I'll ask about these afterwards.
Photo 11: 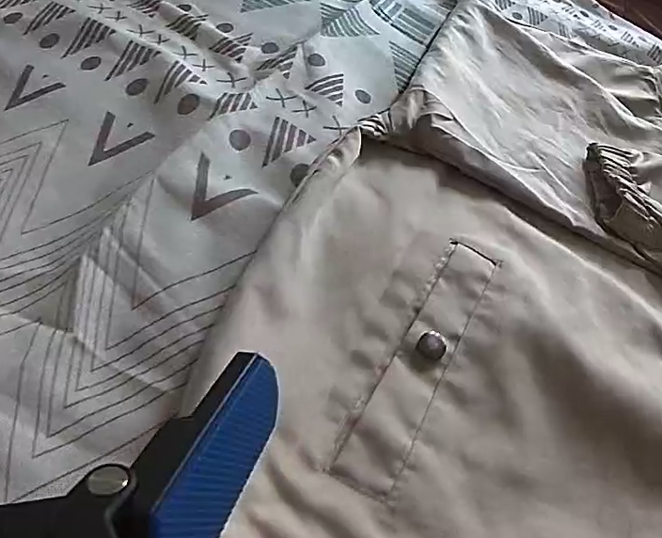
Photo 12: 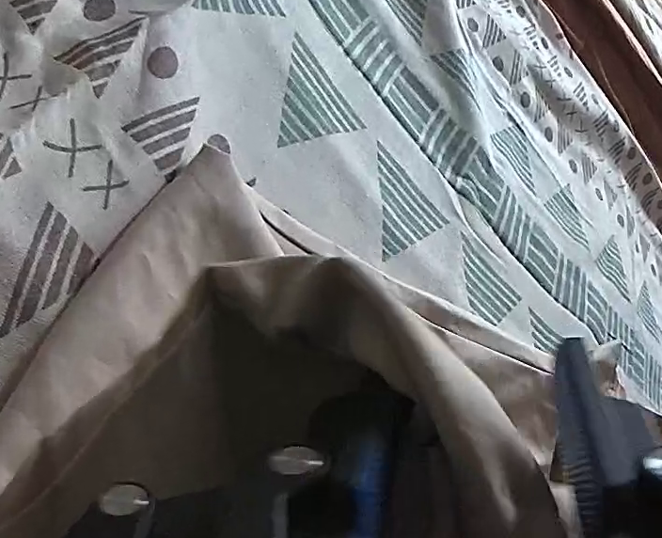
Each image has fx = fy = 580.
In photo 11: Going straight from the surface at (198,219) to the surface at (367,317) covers 9.8 cm.
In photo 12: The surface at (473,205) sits 36.4 cm from the camera.
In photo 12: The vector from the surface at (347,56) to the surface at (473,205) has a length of 12.4 cm.
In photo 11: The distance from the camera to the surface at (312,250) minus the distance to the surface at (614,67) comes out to -26.9 cm.
